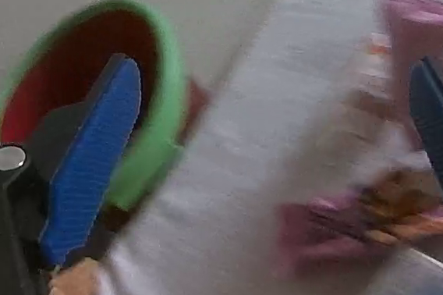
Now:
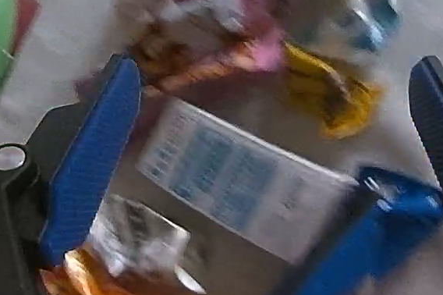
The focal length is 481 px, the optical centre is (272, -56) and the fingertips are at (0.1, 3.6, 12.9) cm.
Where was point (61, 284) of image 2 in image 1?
out of view
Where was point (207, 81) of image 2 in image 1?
out of view
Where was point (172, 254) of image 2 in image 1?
out of view
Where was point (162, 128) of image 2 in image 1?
[390, 273]
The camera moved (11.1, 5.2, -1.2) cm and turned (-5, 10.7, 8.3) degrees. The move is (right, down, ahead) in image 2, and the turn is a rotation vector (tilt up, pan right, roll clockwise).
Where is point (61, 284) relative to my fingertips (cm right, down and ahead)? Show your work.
In image 1: out of view, so can't triangulate
Depth ≈ 20.4 cm
Right of the camera ≈ -12.1 cm
Down from the camera ≈ 19.5 cm
Offset = (right, down, depth) - fingertips = (-12.1, 19.5, 20.4) - (0.1, 3.6, 12.9) = (-12.2, 15.9, 7.5) cm
Between the fingers? no
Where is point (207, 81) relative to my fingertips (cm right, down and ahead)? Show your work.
In image 1: out of view, so can't triangulate
Depth ≈ 26.5 cm
Right of the camera ≈ -3.7 cm
Down from the camera ≈ 7.8 cm
Offset = (right, down, depth) - fingertips = (-3.7, 7.8, 26.5) - (0.1, 3.6, 12.9) = (-3.8, 4.2, 13.6) cm
Between the fingers? no
